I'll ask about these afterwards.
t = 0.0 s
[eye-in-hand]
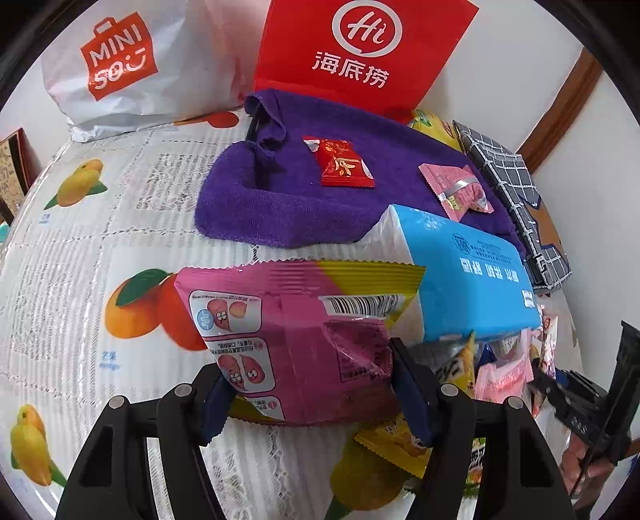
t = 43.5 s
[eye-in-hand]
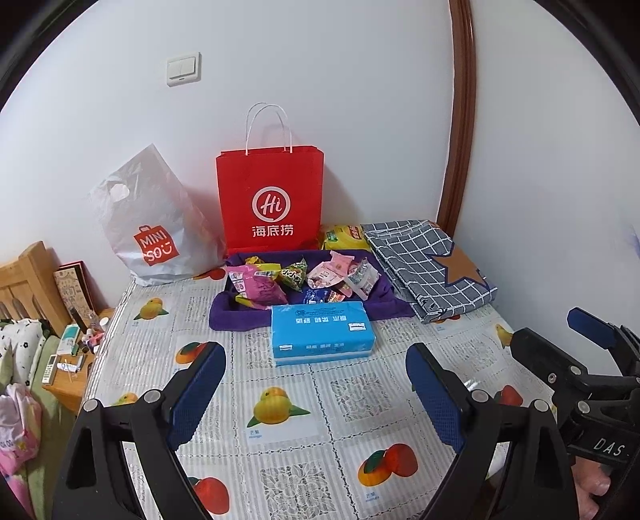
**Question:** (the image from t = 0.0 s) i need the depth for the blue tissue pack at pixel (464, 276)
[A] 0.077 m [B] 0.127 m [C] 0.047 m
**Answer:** [B]

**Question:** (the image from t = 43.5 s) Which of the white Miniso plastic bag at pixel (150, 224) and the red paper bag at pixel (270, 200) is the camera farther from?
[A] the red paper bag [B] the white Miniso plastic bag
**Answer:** [A]

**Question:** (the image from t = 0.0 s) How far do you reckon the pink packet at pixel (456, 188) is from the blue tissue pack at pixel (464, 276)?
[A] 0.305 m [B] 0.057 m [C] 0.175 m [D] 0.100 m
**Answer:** [C]

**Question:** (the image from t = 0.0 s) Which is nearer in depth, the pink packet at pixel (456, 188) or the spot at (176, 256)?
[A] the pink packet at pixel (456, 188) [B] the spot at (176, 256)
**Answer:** [B]

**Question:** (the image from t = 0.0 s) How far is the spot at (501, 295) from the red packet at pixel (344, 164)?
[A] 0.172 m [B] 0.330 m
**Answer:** [A]

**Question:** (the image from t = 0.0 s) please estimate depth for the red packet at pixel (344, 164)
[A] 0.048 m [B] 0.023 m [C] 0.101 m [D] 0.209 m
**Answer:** [D]

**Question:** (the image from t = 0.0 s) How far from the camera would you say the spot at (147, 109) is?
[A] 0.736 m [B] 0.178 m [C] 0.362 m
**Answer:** [B]

